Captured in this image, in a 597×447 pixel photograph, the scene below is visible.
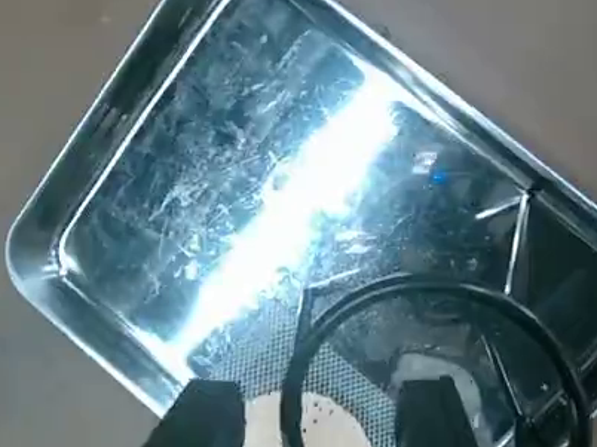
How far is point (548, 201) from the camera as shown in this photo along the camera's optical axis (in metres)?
0.246

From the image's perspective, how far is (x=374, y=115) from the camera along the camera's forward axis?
0.265 metres

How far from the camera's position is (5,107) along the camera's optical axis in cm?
31.6

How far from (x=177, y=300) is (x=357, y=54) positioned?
0.497 ft

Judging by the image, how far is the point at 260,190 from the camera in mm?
284

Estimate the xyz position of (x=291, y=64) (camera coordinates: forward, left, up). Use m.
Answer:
(0.273, 0.003, 0.075)

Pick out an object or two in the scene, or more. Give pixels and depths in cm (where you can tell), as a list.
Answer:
- black wire tripod (472, 291)
- shiny metal tray (103, 132): 29.1 cm

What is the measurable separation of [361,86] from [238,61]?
62 millimetres

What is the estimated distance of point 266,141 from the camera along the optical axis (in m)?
0.280

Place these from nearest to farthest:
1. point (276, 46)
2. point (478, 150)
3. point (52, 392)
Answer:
point (478, 150)
point (276, 46)
point (52, 392)

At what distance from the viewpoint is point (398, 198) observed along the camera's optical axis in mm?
266

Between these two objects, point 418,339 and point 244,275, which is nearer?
point 418,339

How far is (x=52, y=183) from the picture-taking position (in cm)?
29.1

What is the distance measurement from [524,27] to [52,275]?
0.856ft

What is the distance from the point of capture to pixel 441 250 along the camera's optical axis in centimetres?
26.3

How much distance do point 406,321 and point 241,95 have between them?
0.441 ft

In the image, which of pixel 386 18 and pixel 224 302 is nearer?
pixel 386 18

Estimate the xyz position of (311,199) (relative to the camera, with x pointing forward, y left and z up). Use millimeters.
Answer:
(278, -7, 11)
